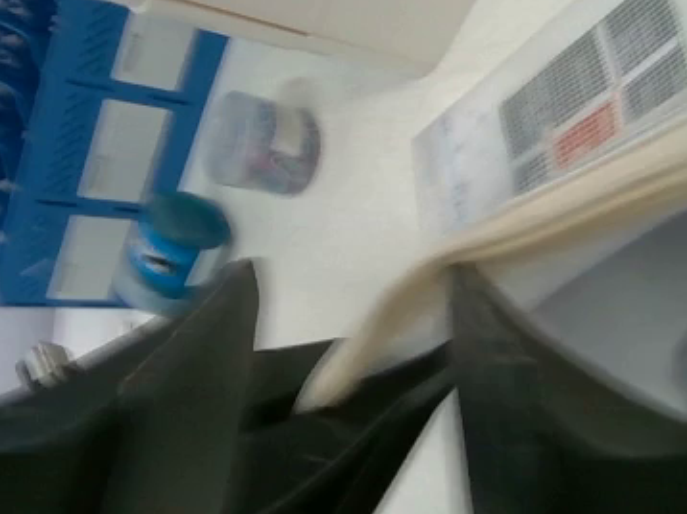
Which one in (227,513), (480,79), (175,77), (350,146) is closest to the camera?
(227,513)

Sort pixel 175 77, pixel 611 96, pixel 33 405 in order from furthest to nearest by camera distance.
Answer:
pixel 175 77 > pixel 611 96 > pixel 33 405

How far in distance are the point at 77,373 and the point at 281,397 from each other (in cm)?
11.2

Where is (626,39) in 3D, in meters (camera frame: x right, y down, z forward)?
(0.114, -0.087, 0.289)

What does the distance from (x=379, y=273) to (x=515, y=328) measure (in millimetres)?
311

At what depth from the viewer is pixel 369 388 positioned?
0.692 ft

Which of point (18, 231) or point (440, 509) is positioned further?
point (18, 231)

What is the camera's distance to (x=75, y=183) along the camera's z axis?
1.984 ft

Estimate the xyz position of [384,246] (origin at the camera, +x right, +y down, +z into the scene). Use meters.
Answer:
(0.023, -0.006, 0.412)

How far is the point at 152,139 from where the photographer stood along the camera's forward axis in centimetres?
61.2

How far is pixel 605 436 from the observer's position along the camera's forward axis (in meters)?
0.068

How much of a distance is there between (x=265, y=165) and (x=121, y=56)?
185mm

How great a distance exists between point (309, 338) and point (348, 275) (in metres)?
0.054

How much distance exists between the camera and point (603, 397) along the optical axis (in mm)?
82

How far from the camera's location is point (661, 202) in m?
0.128

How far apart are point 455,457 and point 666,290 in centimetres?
13.5

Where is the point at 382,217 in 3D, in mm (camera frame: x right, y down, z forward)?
(22, -22, 416)

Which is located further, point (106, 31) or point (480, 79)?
point (106, 31)

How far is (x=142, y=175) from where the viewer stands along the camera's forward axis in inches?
24.69

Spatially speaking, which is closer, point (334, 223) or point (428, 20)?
point (428, 20)

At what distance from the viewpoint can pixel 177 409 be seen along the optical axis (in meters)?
0.089

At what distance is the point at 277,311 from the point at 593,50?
0.278 metres

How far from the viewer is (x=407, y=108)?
403 millimetres
